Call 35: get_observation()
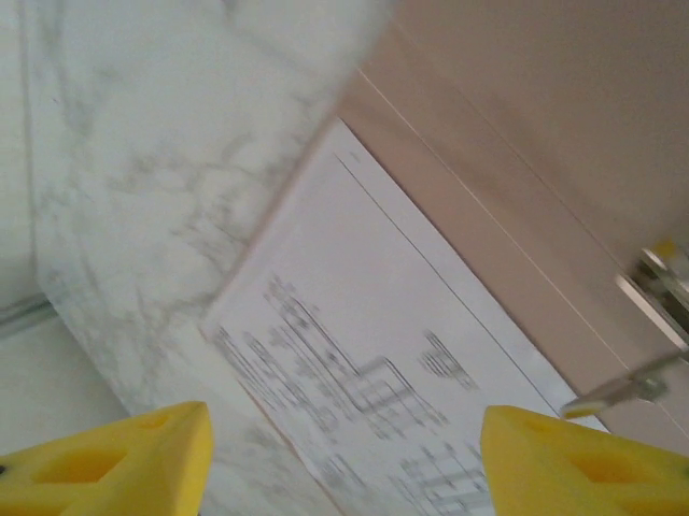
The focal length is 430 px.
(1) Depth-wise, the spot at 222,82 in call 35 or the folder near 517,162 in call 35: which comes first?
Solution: folder near 517,162 in call 35
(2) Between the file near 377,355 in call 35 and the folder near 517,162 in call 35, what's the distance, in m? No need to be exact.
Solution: 0.11
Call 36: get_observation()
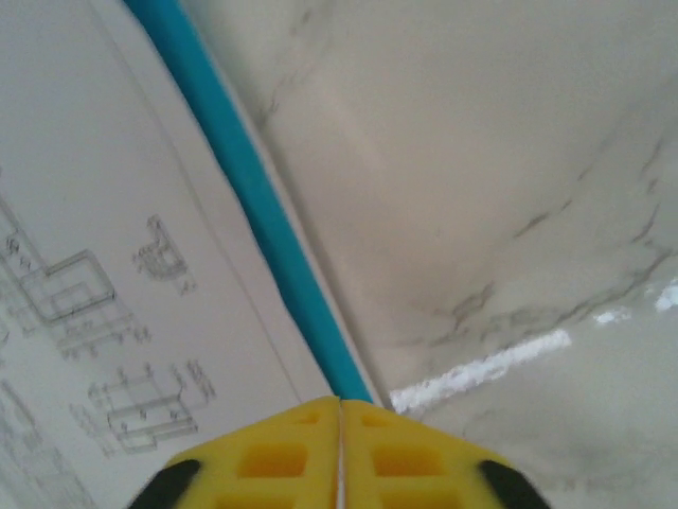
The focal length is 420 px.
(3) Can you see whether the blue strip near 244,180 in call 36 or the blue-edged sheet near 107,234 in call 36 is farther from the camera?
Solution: blue-edged sheet
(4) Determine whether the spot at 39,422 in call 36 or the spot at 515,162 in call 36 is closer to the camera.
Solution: spot at 515,162 in call 36
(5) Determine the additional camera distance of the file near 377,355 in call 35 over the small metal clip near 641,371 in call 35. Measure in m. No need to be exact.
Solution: 0.07
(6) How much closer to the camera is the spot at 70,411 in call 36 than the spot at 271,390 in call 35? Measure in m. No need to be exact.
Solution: 0.11
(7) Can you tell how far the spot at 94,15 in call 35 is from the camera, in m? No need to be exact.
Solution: 0.24
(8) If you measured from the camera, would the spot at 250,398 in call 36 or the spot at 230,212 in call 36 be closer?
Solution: spot at 230,212 in call 36
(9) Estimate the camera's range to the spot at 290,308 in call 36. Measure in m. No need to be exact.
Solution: 0.12
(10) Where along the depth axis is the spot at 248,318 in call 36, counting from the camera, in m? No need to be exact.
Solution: 0.13
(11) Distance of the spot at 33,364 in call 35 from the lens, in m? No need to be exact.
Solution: 0.61
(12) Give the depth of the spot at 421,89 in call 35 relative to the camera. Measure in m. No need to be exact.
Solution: 0.14
